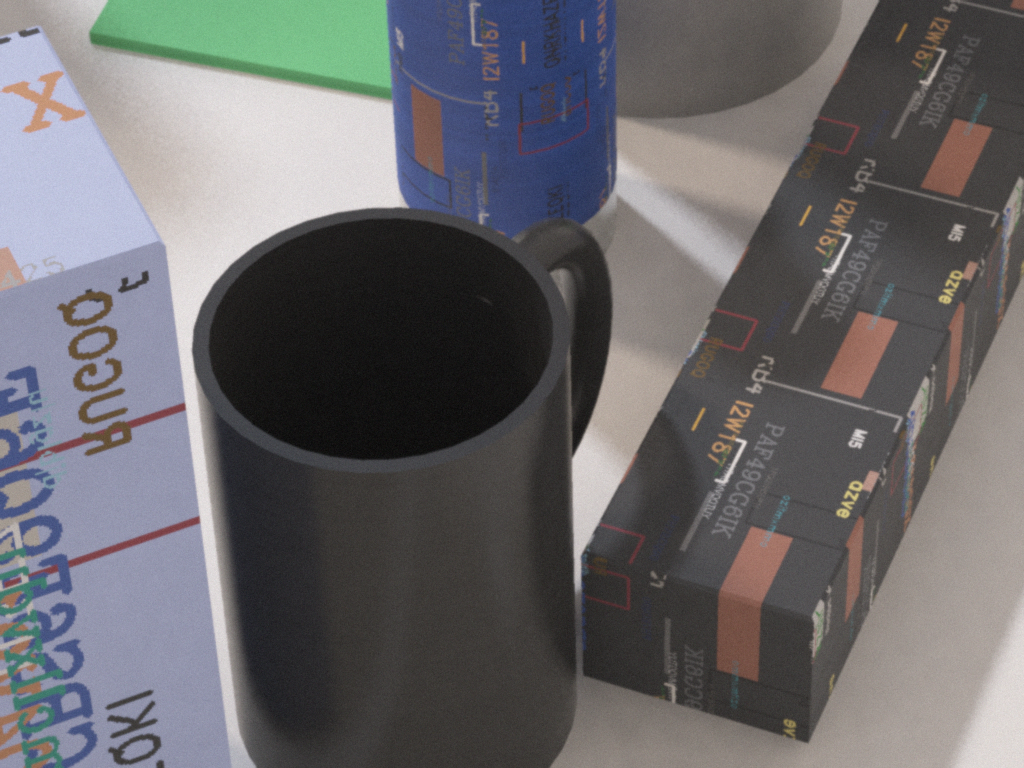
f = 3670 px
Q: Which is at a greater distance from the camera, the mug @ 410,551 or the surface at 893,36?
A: My answer is the surface at 893,36.
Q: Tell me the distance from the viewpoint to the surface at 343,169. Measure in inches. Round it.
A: 33 inches.
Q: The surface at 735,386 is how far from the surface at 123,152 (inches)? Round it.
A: Close to 7 inches.
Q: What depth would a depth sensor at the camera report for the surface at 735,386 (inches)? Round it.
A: Roughly 29 inches.
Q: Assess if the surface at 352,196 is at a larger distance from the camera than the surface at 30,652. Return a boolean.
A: true
